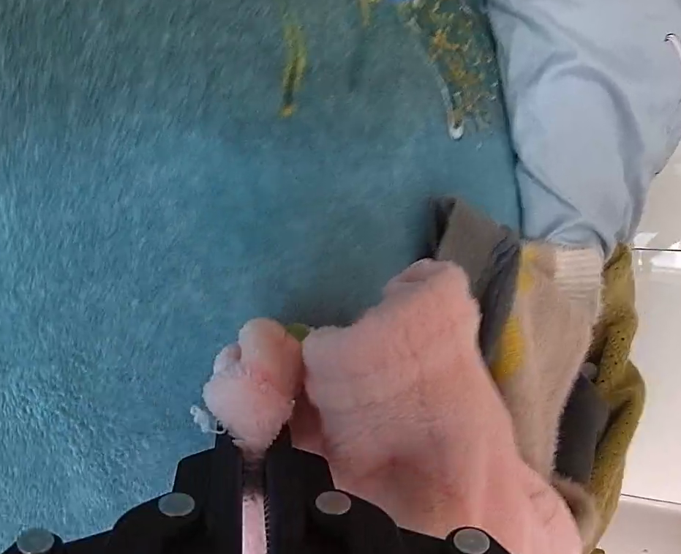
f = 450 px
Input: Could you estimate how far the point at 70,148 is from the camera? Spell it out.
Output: eleven centimetres
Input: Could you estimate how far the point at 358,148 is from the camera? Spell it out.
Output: twenty-one centimetres
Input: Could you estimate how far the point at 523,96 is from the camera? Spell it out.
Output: thirty-eight centimetres
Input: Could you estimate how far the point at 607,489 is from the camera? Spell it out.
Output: thirty-two centimetres
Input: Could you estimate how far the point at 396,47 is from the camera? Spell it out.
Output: twenty-four centimetres
